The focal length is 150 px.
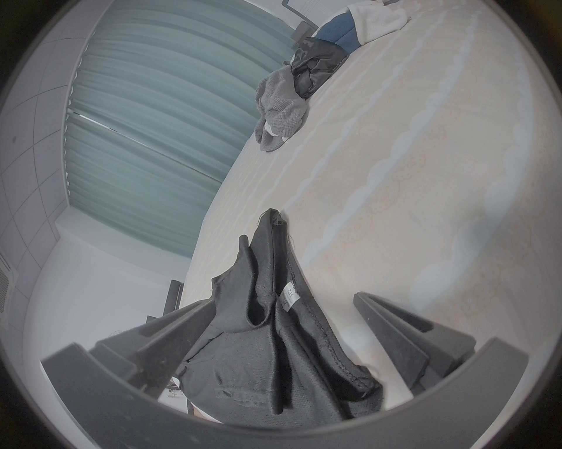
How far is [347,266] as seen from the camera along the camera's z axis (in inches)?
3.82

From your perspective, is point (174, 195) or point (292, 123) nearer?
point (292, 123)

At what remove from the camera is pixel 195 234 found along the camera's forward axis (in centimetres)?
207.7

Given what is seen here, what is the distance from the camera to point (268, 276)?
0.138 m

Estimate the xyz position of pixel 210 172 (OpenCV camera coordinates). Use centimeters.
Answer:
(-76.8, -58.7, 153.0)

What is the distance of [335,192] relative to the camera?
13.2 cm

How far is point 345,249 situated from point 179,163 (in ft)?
6.066

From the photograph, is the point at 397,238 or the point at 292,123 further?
the point at 292,123

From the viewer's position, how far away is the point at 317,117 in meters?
0.221

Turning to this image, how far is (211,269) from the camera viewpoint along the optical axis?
1.315ft

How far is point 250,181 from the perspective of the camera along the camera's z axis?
402mm

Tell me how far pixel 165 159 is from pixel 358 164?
189.7 cm

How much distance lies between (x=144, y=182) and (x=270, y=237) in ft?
6.955

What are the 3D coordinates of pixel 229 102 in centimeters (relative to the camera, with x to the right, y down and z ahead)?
(-46.4, -112.7, 111.0)

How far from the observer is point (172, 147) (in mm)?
1255

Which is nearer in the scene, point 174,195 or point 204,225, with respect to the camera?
point 204,225

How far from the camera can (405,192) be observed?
3.11 inches

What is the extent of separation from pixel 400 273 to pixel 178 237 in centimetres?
258.1

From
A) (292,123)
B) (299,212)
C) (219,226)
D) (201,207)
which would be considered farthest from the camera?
(201,207)

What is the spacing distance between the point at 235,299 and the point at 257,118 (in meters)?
1.560

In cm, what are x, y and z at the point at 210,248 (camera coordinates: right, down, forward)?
(-25.1, 8.5, 51.4)

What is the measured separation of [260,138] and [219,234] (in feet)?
1.080

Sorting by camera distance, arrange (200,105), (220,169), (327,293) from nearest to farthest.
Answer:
(327,293) → (200,105) → (220,169)
